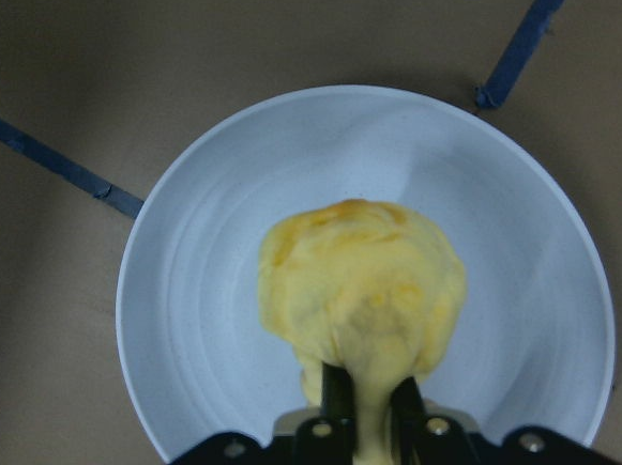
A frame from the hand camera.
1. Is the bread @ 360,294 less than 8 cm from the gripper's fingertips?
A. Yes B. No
A
